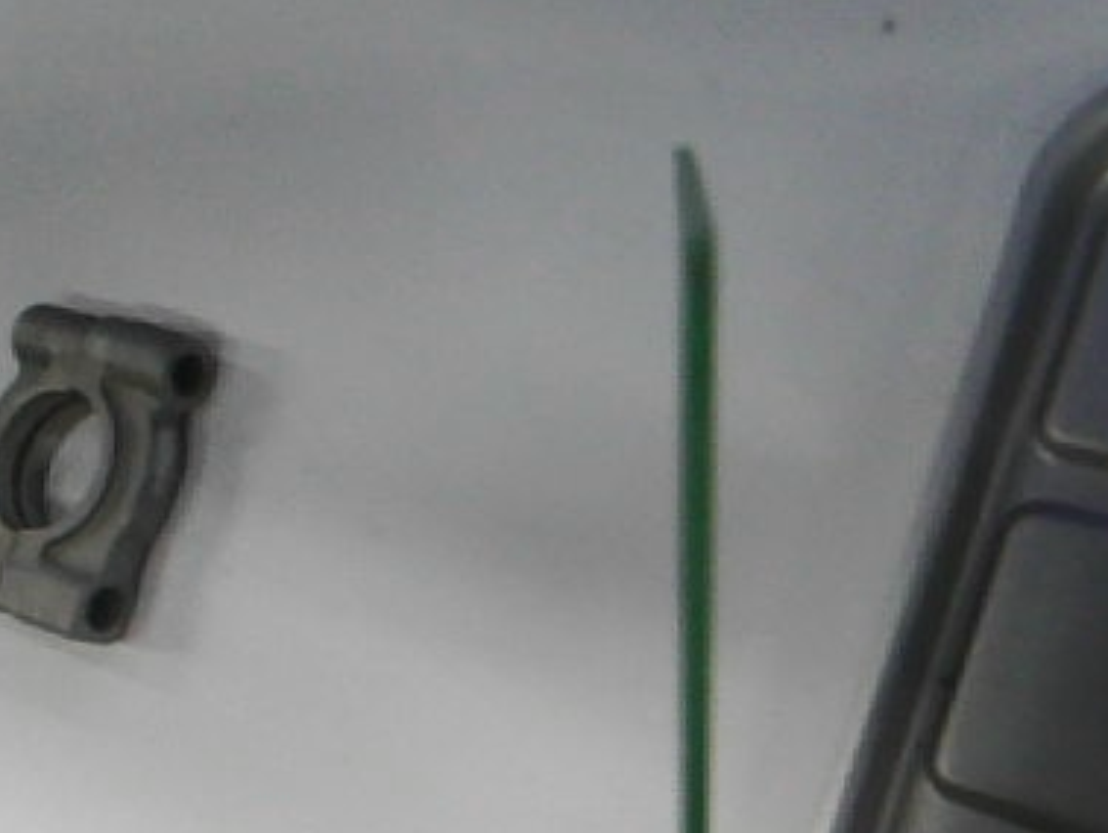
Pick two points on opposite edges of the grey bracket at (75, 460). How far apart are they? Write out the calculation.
Physical size ≈ 5.2 cm
Opposite edges: (19, 617), (127, 320)
Size in the image = sqrt((127 - 19)^2 + (617 - 320)^2) = 316 px
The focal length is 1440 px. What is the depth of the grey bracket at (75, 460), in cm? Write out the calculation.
Depth = focal length * physical size / size in the image = 1440 * 5.2 / 316 = 23.7 cm
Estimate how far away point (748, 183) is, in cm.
20.9
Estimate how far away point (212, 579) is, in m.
0.239
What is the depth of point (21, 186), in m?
0.274
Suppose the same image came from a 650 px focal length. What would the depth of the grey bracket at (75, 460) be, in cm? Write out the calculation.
Depth = focal length * physical size / size in the image = 650 * 5.2 / 316 = 10.7 cm
